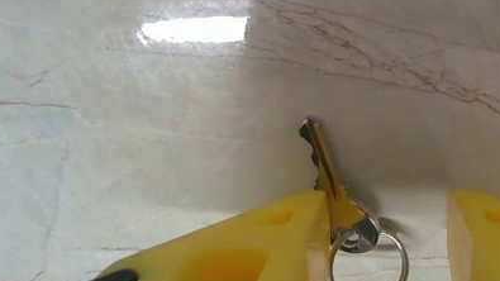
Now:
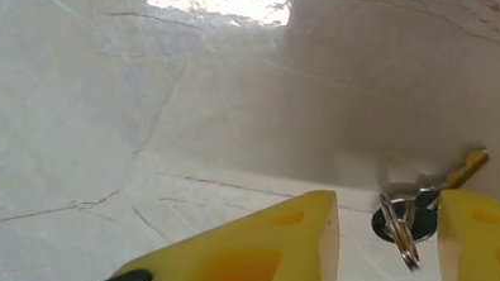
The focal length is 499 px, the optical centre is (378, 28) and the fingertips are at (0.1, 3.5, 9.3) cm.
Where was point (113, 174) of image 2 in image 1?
[33, 255]
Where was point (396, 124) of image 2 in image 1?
[286, 169]
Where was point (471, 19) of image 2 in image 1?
[325, 59]
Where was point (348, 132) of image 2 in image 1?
[243, 183]
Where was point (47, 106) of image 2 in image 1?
out of view
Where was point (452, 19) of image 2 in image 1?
[307, 62]
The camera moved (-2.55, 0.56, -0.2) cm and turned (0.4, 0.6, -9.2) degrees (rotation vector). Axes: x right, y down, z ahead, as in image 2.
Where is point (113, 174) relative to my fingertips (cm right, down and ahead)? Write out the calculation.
Same point in image 1: (33, 255)
Lens distortion: small
Corrected for the turn = (33, 255) rotated by (-0.4, -0.6, 9.2) degrees = (-8, 202)
Parallax in x = -8 − 113 = -121 px
Pixels from centre = -8 − 378 = -386 px
Depth = (focal length × move right − pixels from centre × move ahead) ÷ parallax = (499 × (-2.55) − (-386) × (-0.2)) ÷ (-121) = (-1272.45 − 77.2) ÷ (-121) = -1349.65 ÷ (-121) = 11.2 cm
Right of the camera = (x − centre x) × depth ÷ focal length = (113 − 378) × 11.2 ÷ 499 = -5.9 cm
Down from the camera = (y − centre y) × depth ÷ focal length = (174 − 28) × 11.2 ÷ 499 = 3.3 cm
From the fingertips = (right, down, depth) − fingertips = (-5.9, 3.3, 11.2) − (0.1, 3.5, 9.3) = (-6.0, -0.2, 1.9) cm
Between the fingers? no
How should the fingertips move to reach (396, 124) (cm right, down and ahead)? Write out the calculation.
Same point in image 1: (286, 169)
Lens distortion: small
Corrected for the turn = (286, 169) rotated by (-0.4, -0.6, 9.2) degrees = (259, 156)
Parallax in x = 259 − 396 = -137 px
Pixels from centre = 259 − 378 = -119 px
Depth = (focal length × move right − pixels from centre × move ahead) ÷ parallax = (499 × (-2.55) − (-119) × (-0.2)) ÷ (-137) = (-1272.45 − 23.8) ÷ (-137) = -1296.25 ÷ (-137) = 9.5 cm
Right of the camera = (x − centre x) × depth ÷ focal length = (396 − 378) × 9.5 ÷ 499 = 0.3 cm
Down from the camera = (y − centre y) × depth ÷ focal length = (124 − 28) × 9.5 ÷ 499 = 1.8 cm
From the fingertips = (right, down, depth) − fingertips = (0.3, 1.8, 9.5) − (0.1, 3.5, 9.3) = (0.2, -1.7, 0.2) cm
Between the fingers? maybe
